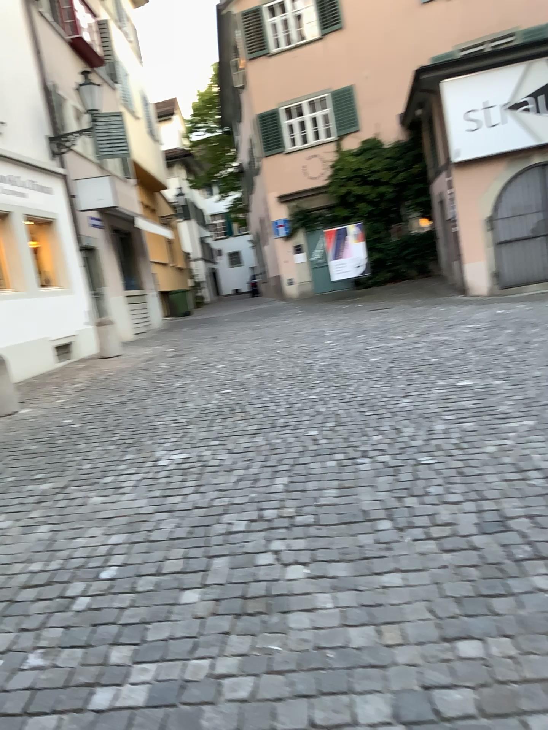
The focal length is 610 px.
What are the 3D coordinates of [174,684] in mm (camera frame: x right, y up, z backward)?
(-314, -1045, -1938)

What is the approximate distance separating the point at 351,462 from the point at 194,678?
1.95 metres

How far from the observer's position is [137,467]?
4.13 m

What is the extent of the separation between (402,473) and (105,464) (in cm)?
210

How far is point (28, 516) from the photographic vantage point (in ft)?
11.4

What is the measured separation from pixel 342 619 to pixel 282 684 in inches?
14.7

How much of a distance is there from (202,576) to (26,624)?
71 centimetres

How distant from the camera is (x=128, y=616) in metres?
2.35

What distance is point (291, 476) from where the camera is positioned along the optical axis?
3619mm

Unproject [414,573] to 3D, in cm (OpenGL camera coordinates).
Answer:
(55, -85, -237)

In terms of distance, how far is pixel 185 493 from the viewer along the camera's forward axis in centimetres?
354

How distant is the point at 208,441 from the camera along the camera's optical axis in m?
4.56

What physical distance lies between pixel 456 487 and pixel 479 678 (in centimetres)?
139

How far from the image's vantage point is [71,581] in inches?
105

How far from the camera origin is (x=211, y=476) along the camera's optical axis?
3.79 meters

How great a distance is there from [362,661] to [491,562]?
741mm

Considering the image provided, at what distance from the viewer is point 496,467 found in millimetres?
3295

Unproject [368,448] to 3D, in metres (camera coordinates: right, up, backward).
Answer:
(0.62, -0.59, -3.94)
